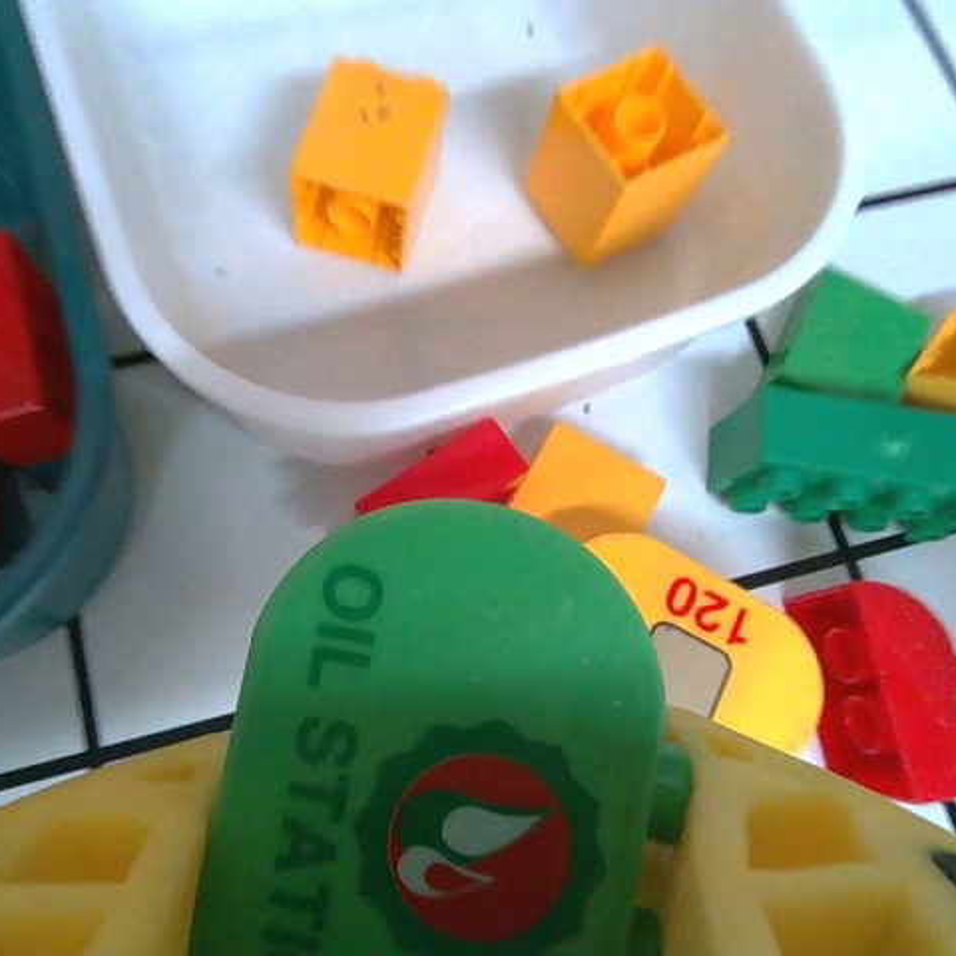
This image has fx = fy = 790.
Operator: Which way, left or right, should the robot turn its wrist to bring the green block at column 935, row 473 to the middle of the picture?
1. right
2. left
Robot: 1
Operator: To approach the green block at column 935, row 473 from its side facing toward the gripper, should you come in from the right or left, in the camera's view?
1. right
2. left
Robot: 2
